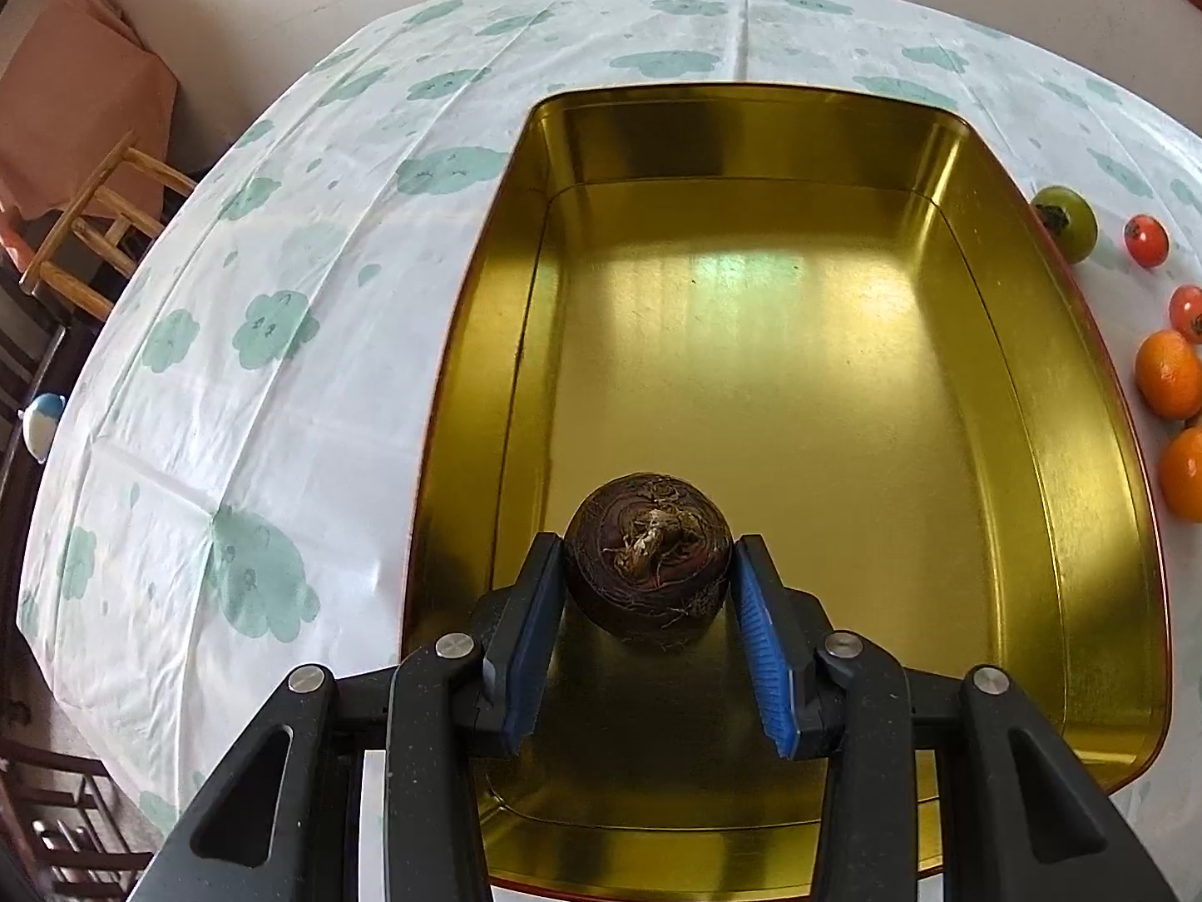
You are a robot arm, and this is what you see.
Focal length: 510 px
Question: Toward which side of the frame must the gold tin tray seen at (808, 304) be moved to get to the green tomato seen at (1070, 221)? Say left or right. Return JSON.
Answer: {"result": "right"}

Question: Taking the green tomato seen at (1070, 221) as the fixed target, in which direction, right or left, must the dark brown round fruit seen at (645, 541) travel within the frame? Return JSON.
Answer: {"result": "right"}

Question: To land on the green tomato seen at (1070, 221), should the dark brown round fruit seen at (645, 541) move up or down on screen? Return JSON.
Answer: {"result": "up"}

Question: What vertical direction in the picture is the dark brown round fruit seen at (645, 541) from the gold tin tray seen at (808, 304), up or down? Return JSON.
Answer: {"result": "down"}

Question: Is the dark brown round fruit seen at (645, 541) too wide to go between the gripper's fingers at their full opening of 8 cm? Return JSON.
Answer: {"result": false}

